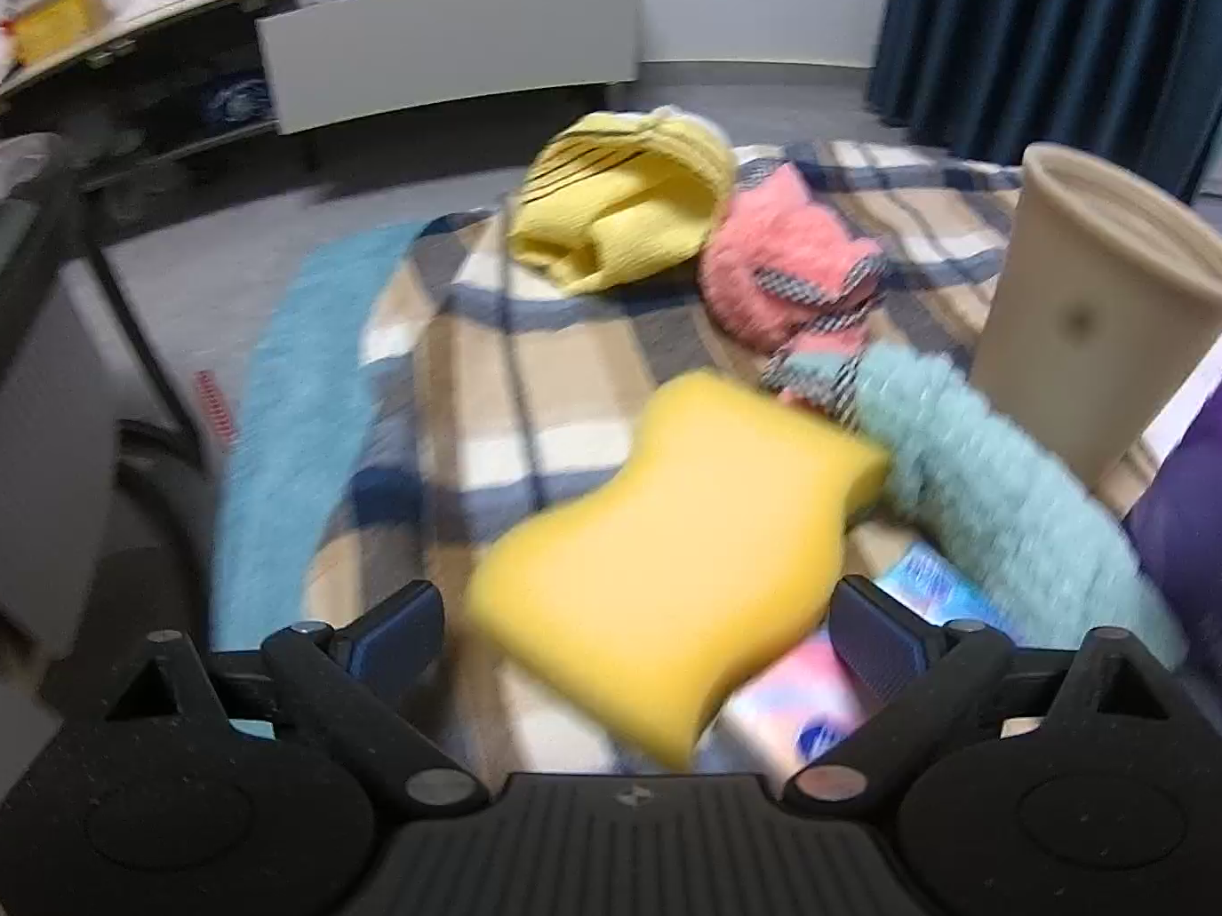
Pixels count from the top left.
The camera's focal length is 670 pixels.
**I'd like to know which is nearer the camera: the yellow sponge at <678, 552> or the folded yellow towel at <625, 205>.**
yellow sponge

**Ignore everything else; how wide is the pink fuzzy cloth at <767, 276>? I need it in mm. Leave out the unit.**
53

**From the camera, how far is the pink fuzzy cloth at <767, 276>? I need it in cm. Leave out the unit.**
18.5

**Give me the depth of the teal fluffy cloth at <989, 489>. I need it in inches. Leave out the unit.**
5.1

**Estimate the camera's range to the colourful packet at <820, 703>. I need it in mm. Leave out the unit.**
117

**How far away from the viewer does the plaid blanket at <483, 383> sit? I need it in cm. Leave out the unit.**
19.1

